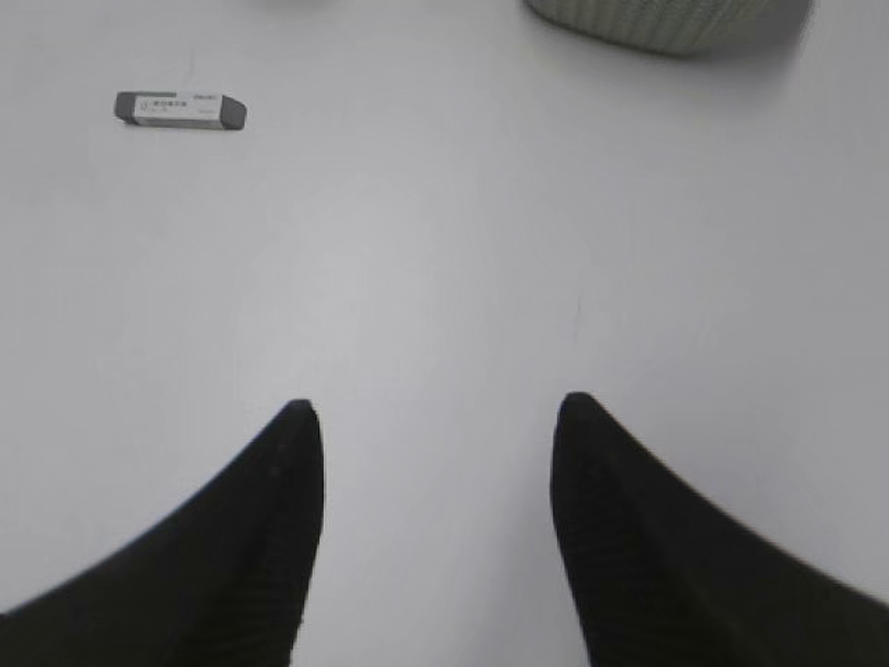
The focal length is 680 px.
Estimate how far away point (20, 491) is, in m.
0.303
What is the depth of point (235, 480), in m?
0.090
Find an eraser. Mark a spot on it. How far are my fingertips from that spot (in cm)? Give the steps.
Where the fingertips would meet: pixel (440, 451), depth ≈ 12.1 cm
Eraser: pixel (149, 110), depth ≈ 35.0 cm
Ahead = object depth - fingertip depth = 35.0 - 12.1 = 22.9 cm
Right of the fingertips ≈ -15.1 cm
Down from the fingertips ≈ -12.6 cm
Straight-line distance = √(ahead² + right² + down²) = √(22.9² + (-15.1)² + (-12.6)²) = 30.2 cm
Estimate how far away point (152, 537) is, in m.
0.078
